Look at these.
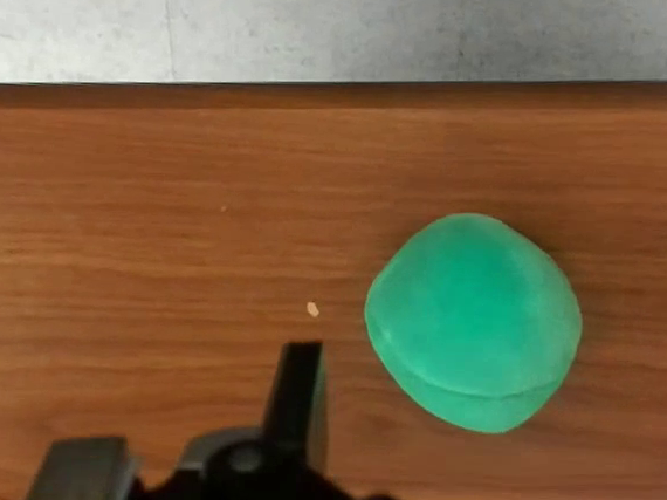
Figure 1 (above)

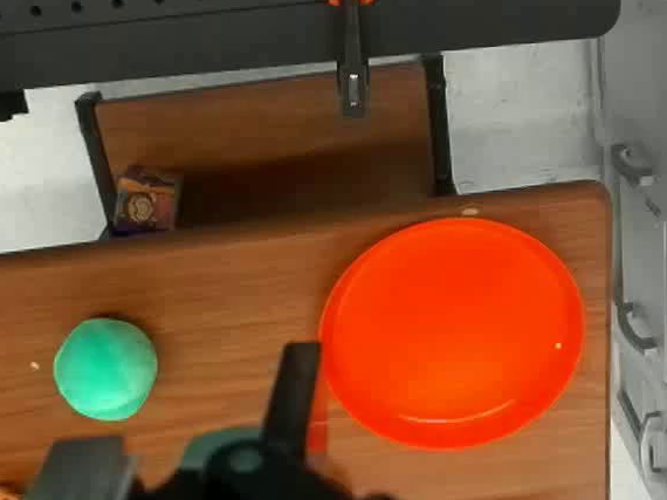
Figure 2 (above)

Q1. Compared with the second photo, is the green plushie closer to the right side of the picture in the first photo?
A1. yes

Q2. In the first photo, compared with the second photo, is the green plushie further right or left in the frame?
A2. right

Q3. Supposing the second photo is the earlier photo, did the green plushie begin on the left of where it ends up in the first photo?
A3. yes

